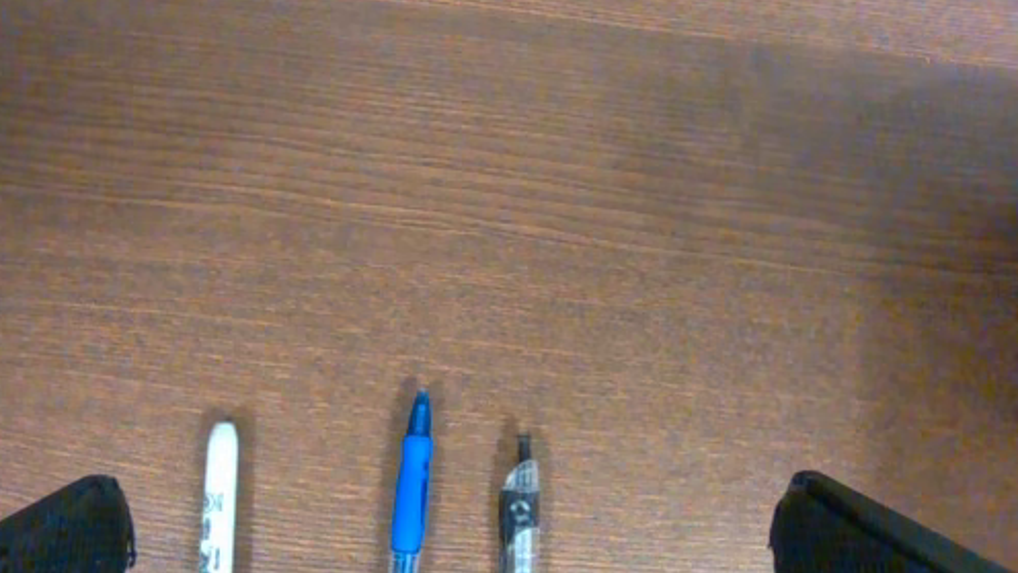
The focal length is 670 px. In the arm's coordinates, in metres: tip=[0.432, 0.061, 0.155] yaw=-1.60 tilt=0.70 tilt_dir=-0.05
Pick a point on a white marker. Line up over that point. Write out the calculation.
White marker: pixel (222, 448)
Where the gripper would land: (452, 469)
Gap right in the image ≈ -0.085 m
Gap up in the image ≈ 0.007 m
Image right, in the arm's axes = (cos(yaw), sin(yaw)) = (cos(-1.60), sin(-1.60)) = (-0.029, -1.000)
Image up, in the arm's axes = (-sin(yaw), cos(yaw)) = (1.000, -0.029)
Move = gap right · image right + gap up · image up = -0.085 · (-0.029, -1.000) + 0.007 · (1.000, -0.029) = (0.009, 0.085) m
Goal = tip + move = (0.432, 0.061) + (0.009, 0.085) = (0.441, 0.146) m
Length of the move = √(0.009² + 0.085²) = 0.085 m
Lined up to begin with (within 0.02 m)? 0.085 ≥ 0.02, so no
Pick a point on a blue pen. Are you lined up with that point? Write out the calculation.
Blue pen: pixel (417, 446)
Where the gripper would land: (452, 469)
Gap right in the image ≈ -0.013 m
Gap up in the image ≈ 0.009 m
Image right, in the arm's axes = (cos(yaw), sin(yaw)) = (cos(-1.60), sin(-1.60)) = (-0.029, -1.000)
Image up, in the arm's axes = (-sin(yaw), cos(yaw)) = (1.000, -0.029)
Move = gap right · image right + gap up · image up = -0.013 · (-0.029, -1.000) + 0.009 · (1.000, -0.029) = (0.009, 0.013) m
Goal = tip + move = (0.432, 0.061) + (0.009, 0.013) = (0.441, 0.074) m
Length of the move = √(0.009² + 0.013²) = 0.016 m
Lined up (within 0.02 m)? 0.016 < 0.02, so yes
